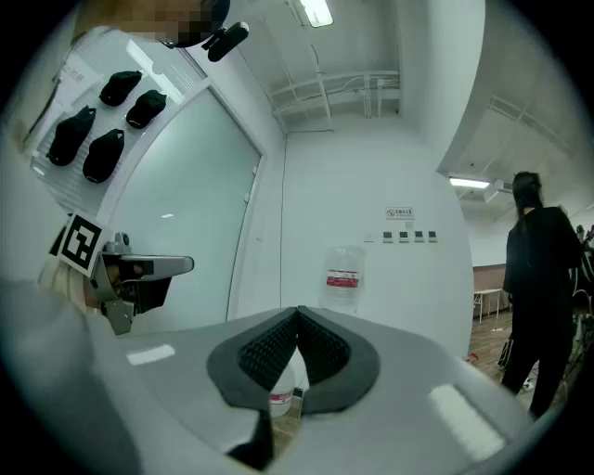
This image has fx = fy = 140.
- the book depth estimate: not found
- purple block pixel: purple block not visible
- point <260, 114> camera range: 53 inches
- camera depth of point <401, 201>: 43 inches
